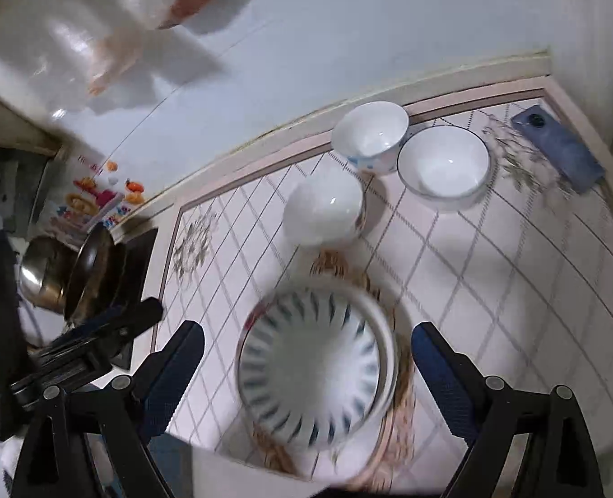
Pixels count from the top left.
Find the distance between pixel (504, 246) and the camera. I need it in inches. A rough figure will do. Tell me briefly.
Maybe 10 in.
Is it more than 44 in from the camera to pixel (241, 209)? (Y/N)
N.
Is pixel (304, 212) nearer to the point the photo was taken from than pixel (123, 379)? (Y/N)
N.
What's the as-the-crow-flies distance from pixel (123, 379) to pixel (110, 185) in inches? A rough figure will do. Tell me briefly.
Best guess: 32 in.
how far away is pixel (414, 164) from the camera in this shot
I need it in inches. A rough figure will do. Tell me briefly.
About 14 in.
Need depth of pixel (110, 185) from the camera. I need it in inches. A rough figure will do. Answer in a sentence.
I'd say 26 in.
How far away from the viewer does pixel (514, 286) sit in inches? A rough figure will do. Tell me briefly.
9 in or so.
